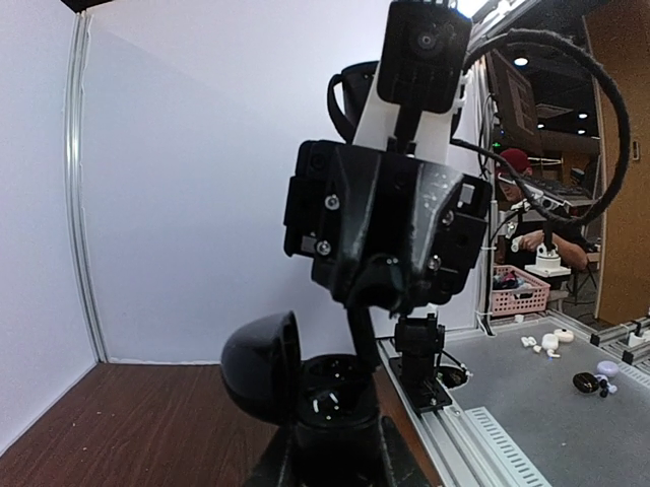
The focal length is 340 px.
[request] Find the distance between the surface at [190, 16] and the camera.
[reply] 0.66 m
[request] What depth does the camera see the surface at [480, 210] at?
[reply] 0.16 m
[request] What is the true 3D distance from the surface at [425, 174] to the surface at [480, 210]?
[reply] 0.05 m
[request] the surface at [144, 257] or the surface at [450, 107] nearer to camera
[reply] the surface at [450, 107]
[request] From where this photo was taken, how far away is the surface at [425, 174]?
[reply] 0.13 m
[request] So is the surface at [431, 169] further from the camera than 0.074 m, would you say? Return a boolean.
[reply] true
